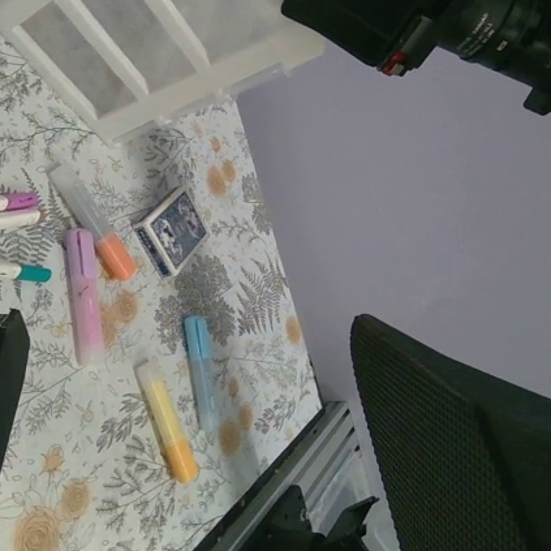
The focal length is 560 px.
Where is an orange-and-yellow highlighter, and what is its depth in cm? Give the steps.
Location: (172, 438)
Edge pixels: (144, 363), (188, 481)
Span in the image = sqrt((188 - 144)^2 + (481 - 363)^2) = 126 px
True span: about 11.8 cm
Distance from the camera = focal length * true span / span in the image = 560 * 11.8 / 126 = 52.4 cm
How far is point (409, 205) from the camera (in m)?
0.765
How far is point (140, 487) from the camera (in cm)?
49.6
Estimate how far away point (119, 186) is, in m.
0.560
